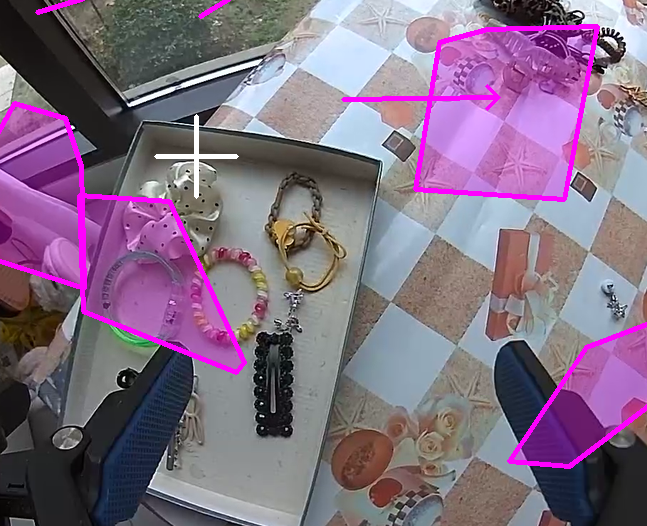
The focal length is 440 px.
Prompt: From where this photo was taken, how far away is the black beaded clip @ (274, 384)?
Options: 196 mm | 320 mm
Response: 320 mm

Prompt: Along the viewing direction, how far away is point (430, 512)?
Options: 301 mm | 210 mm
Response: 301 mm

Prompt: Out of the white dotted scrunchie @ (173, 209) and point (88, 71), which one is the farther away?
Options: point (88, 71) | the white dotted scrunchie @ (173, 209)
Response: point (88, 71)

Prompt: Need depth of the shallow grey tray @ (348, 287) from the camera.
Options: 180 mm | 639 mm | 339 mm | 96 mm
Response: 339 mm

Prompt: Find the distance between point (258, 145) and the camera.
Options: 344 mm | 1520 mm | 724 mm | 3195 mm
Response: 344 mm

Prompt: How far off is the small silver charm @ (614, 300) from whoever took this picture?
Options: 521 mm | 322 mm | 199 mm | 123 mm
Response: 322 mm

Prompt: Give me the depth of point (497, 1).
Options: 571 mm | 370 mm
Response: 370 mm

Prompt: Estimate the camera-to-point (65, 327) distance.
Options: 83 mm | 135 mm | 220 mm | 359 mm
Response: 359 mm

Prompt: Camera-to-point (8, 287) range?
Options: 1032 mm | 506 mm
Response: 506 mm

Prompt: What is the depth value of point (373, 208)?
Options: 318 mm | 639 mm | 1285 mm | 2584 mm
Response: 318 mm

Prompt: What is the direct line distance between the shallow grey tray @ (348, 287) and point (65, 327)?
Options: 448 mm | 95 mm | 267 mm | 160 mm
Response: 267 mm

